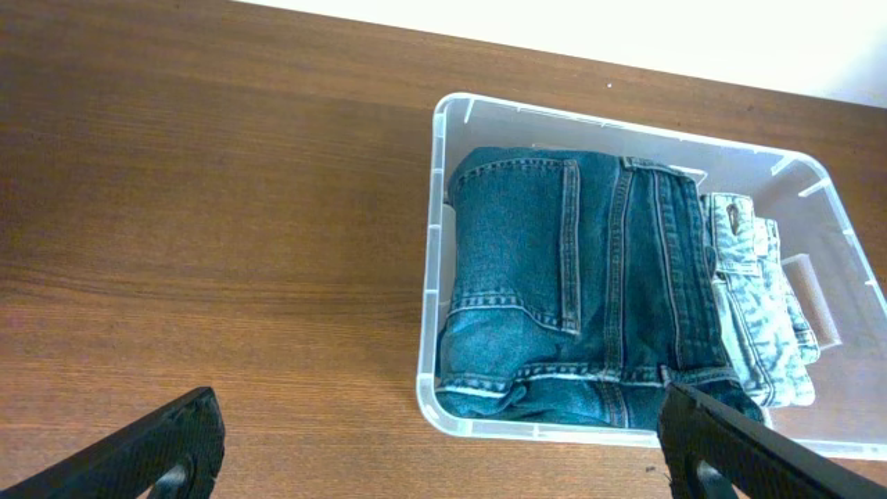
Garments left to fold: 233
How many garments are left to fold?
There are 233 garments left to fold.
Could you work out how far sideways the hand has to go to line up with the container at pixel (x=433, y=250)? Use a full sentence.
The left/right gap between the gripper fingers and the container at pixel (x=433, y=250) measures 0.3 inches left.
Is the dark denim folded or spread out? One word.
Folded
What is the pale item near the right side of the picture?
It is a folded piece of light-blue denim clothing.
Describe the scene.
A clear plastic bin sits on a brown wooden surface, holding a dark blue folded denim garment and a smaller light-blue one. Dark gripper fingers show at the bottom edge of the view. The left part of the surface is empty.
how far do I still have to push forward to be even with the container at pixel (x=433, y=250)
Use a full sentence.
Ignoring sideways offset, the container at pixel (x=433, y=250) is ahead of the fingertips along the gripper's pointing direction by 8.5 inches.
